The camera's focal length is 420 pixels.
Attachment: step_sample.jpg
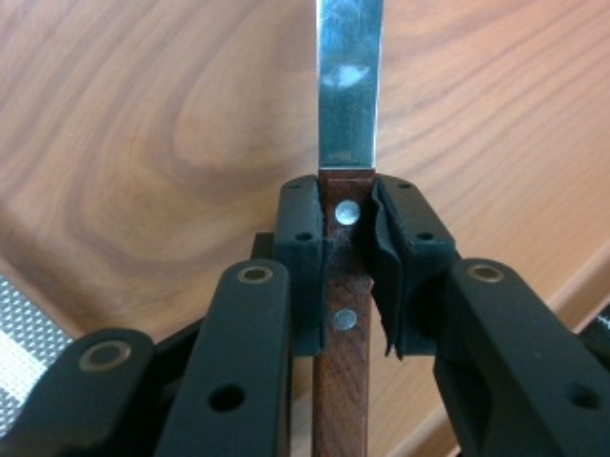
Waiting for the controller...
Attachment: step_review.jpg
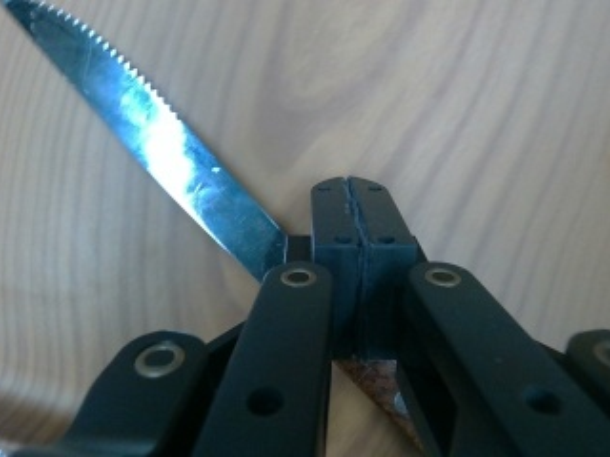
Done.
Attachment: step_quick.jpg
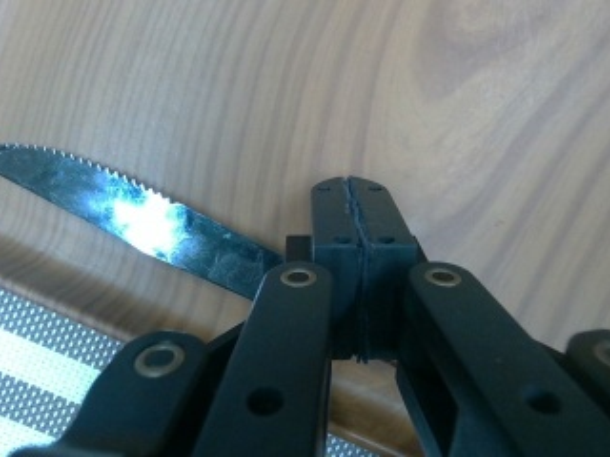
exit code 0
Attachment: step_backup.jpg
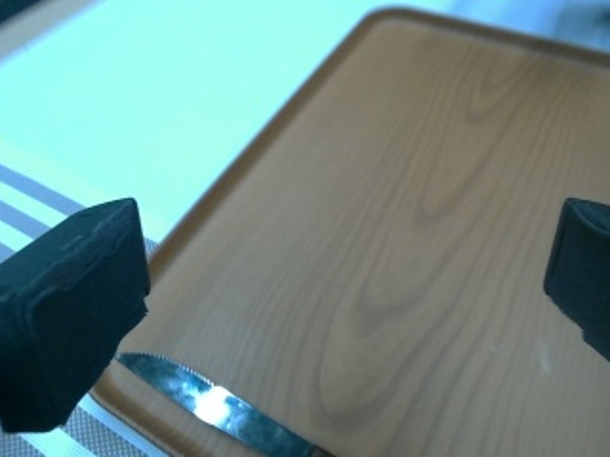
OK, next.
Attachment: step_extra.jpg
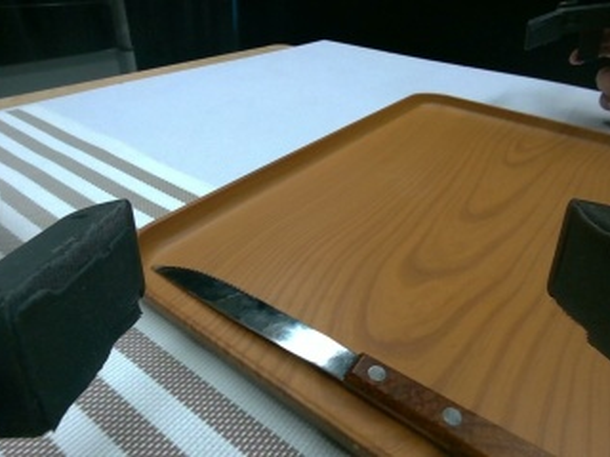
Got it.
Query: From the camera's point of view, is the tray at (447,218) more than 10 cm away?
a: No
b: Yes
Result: b
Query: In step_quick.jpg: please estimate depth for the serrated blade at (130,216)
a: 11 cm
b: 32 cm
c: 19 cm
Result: a
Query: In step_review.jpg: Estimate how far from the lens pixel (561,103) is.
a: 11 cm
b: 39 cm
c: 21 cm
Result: a
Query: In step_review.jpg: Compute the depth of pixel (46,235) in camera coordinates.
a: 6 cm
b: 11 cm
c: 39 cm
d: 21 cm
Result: b
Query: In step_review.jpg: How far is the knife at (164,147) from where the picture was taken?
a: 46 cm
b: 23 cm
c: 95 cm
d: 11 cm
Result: d
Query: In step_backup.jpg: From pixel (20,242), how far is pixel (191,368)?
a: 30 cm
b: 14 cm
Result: b
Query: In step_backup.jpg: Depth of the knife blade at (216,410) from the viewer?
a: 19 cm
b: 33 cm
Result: a
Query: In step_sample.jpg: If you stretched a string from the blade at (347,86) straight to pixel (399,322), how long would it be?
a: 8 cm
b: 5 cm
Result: b
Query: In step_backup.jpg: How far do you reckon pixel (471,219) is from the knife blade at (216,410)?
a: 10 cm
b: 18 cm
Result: b
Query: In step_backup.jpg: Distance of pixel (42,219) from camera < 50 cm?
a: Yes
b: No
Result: a
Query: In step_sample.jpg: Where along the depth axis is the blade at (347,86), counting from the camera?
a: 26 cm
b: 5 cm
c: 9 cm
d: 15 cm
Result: c
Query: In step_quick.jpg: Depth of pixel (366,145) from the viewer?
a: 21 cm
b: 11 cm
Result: b
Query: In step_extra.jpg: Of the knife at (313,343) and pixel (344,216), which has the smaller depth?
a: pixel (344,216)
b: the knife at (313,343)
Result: b
